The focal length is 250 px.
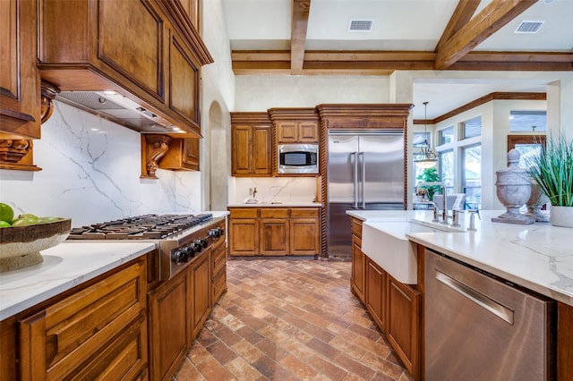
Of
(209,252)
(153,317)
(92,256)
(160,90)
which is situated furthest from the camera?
(209,252)

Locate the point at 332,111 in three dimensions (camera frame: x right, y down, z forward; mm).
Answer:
(766, -1316, 4102)

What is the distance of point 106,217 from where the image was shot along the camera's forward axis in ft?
5.89

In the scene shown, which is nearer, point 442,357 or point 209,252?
point 442,357

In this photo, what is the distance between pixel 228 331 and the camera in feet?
6.77

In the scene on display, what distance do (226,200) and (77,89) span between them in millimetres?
2923

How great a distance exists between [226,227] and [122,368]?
310cm

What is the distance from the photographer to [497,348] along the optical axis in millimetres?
888

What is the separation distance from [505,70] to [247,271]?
18.8ft

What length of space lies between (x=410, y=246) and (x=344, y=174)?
271 cm

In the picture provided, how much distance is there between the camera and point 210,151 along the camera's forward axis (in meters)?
4.07

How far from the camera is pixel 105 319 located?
0.95 metres

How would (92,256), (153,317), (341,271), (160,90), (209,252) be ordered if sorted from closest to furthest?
(92,256) → (153,317) → (160,90) → (209,252) → (341,271)

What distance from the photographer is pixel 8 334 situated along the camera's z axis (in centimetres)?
63

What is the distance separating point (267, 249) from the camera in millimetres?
4102

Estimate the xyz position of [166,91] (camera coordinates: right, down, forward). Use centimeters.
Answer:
(-81, -67, 167)

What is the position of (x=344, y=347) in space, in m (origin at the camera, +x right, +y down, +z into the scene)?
(0.43, 1.18, 1.86)

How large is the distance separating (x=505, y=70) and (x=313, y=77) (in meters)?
3.47

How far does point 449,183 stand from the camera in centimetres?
732

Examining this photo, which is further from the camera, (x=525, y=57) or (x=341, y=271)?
(x=525, y=57)

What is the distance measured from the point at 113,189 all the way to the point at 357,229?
217 centimetres

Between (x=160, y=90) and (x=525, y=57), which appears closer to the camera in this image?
(x=160, y=90)

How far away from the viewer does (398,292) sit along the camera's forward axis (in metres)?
1.63
